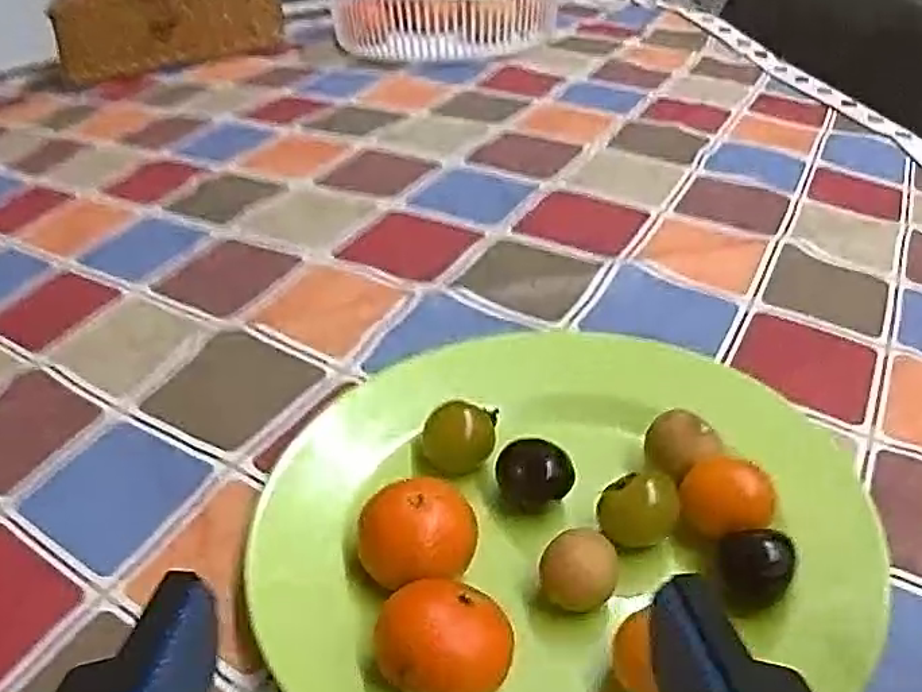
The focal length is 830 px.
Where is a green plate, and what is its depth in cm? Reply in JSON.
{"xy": [833, 537], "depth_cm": 26.5}
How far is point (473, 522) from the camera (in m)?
0.271
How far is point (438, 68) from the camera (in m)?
0.754
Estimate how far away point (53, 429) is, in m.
0.361
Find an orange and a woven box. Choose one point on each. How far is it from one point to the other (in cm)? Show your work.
Orange: at (442, 644), depth ~ 22.3 cm
Woven box: at (166, 14), depth ~ 79.8 cm
Difference in the image plane ~ 54.4 cm
Depth difference = 79.8 - 22.3 = 57.5 cm
Straight-line distance = sqrt(difference in the image plane**2 + depth difference**2) = sqrt(54.4**2 + 57.5**2) = 79.2 cm
